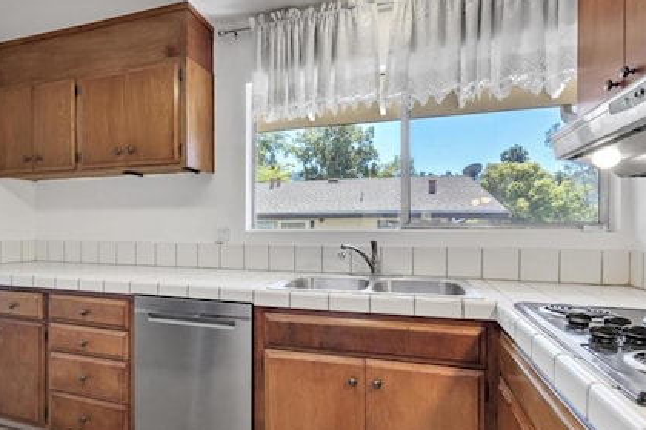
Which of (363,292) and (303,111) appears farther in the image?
(303,111)

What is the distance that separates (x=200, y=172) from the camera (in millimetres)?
2532

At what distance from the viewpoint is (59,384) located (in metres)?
2.01

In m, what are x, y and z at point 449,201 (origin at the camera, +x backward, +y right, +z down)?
(-2.36, 0.66, -0.07)

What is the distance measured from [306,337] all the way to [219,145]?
1.39m

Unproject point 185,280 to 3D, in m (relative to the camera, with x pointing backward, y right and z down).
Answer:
(-1.98, -0.69, 0.32)

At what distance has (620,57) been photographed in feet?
4.41

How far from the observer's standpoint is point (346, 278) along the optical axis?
7.37ft

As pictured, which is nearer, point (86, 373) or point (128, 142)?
point (86, 373)

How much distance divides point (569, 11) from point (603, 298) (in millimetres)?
1253

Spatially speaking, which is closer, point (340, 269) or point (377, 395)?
point (377, 395)

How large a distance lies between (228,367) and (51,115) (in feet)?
6.48

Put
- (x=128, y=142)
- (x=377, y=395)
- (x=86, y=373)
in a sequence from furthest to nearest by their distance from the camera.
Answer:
(x=128, y=142) > (x=86, y=373) > (x=377, y=395)

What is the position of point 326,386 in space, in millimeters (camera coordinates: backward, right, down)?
(-1688, 5, 694)

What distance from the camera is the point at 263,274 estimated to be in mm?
2303

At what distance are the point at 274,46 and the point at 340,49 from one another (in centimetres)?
39

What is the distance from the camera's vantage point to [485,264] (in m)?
2.21

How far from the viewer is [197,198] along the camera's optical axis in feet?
8.45

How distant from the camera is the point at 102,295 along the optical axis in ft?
6.42

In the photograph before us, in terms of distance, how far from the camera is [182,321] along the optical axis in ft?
5.97

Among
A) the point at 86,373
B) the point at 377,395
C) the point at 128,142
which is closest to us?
the point at 377,395

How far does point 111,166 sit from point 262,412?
1645mm

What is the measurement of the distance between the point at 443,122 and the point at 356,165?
20.2 inches
